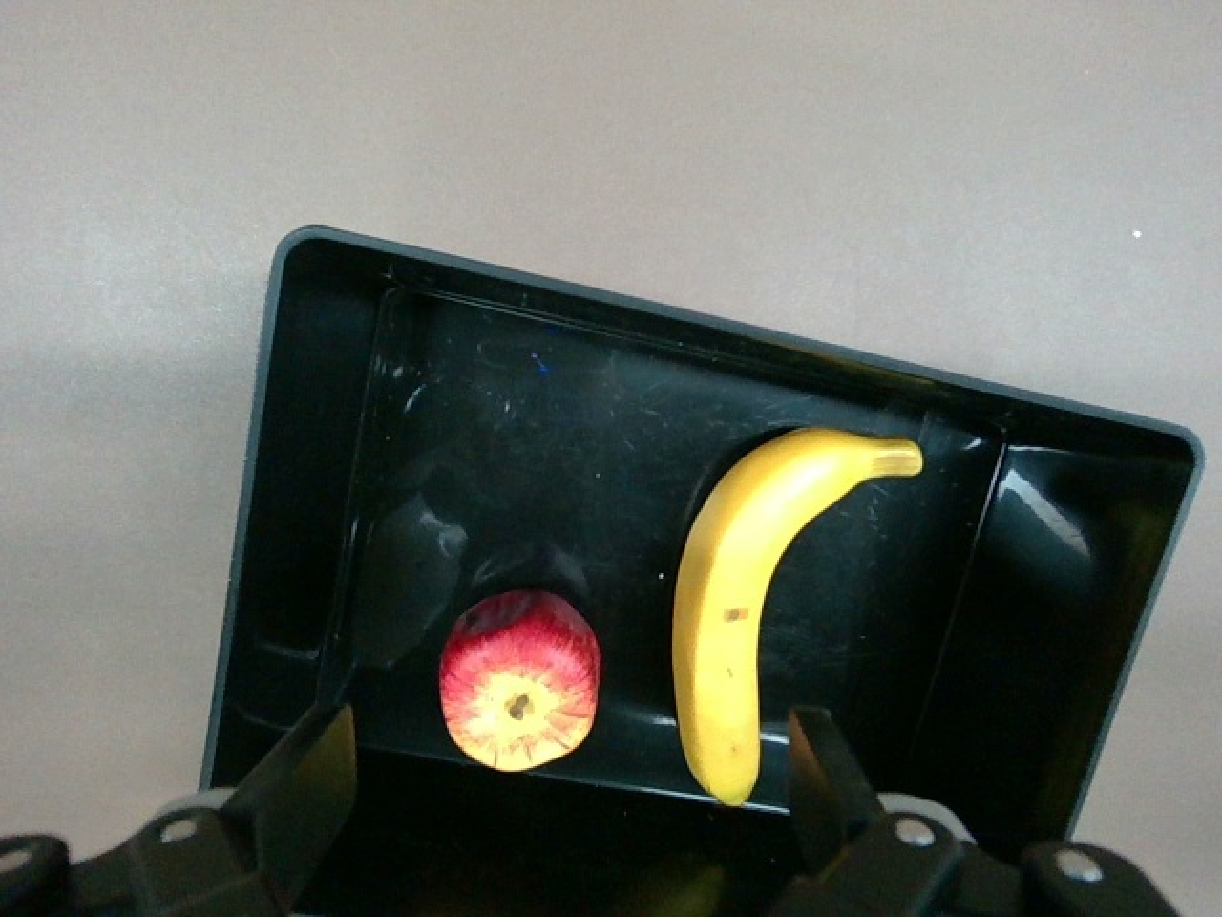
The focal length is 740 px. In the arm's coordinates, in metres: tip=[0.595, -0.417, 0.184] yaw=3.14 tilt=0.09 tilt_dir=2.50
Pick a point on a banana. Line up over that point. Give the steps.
Banana: at (804, 469)
Where the gripper would land: (566, 543)
Gap right in the image ~ 0.101 m
Gap up in the image ~ 0.038 m
Image right, in the arm's axes = (cos(yaw), sin(yaw)) = (cos(3.14), sin(3.14)) = (-1.000, 0.002)
Image up, in the arm's axes = (-sin(yaw), cos(yaw)) = (-0.002, -1.000)
Move = gap right * image right + gap up * image up = 0.101 * (-1.000, 0.002) + 0.038 * (-0.002, -1.000) = (-0.101, -0.038) m
New position = tip + move = (0.595, -0.417) + (-0.101, -0.038) = (0.494, -0.455) m
Length of the move = sqrt((-0.101)**2 + (-0.038)**2) = 0.108 m
Lined up already (within 0.02 m)? 0.108 >= 0.02, so no
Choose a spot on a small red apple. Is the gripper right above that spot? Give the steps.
Small red apple: at (520, 658)
Where the gripper would land: (566, 543)
Gap right in the image ~ -0.020 m
Gap up in the image ~ -0.030 m
Image right, in the arm's axes = (cos(yaw), sin(yaw)) = (cos(3.14), sin(3.14)) = (-1.000, 0.002)
Image up, in the arm's axes = (-sin(yaw), cos(yaw)) = (-0.002, -1.000)
Move = gap right * image right + gap up * image up = -0.020 * (-1.000, 0.002) + (-0.030) * (-0.002, -1.000) = (0.020, 0.030) m
New position = tip + move = (0.595, -0.417) + (0.020, 0.030) = (0.615, -0.387) m
Length of the move = sqrt(0.020**2 + 0.030**2) = 0.036 m
Lined up (within 0.02 m)? 0.036 >= 0.02, so no
